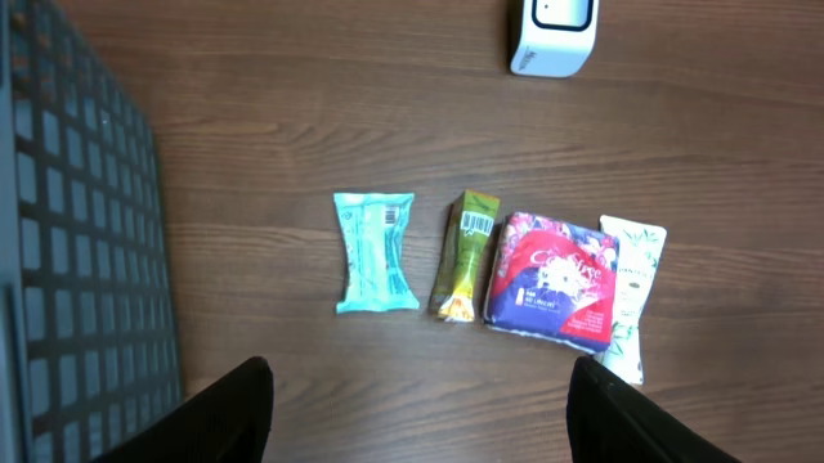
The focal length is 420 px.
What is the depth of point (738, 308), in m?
0.511
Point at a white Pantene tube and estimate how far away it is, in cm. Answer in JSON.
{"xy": [639, 237], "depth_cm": 48.9}
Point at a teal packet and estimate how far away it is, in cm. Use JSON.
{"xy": [374, 212], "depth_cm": 45.4}
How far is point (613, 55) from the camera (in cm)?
55.6
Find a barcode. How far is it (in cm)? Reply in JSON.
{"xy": [477, 223], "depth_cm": 42.4}
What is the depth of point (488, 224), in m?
0.426
